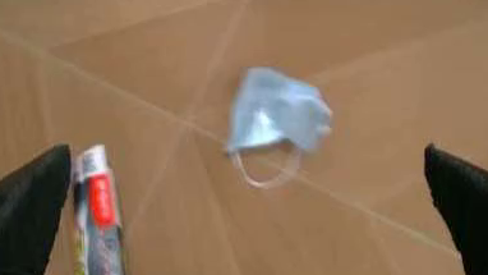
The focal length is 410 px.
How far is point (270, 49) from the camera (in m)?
0.514
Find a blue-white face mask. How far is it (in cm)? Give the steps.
Position in the image: (276, 109)
Opposite edges: (232, 114), (315, 149)
Apparent span = √((315 - 232)² + (149 - 114)²) = 90 px
True span ≈ 8.9 cm
Distance from the camera = focal length × true span / apparent span = 410 × 8.9 / 90 = 40.5 cm
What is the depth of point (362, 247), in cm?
38.8
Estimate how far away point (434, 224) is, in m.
0.401
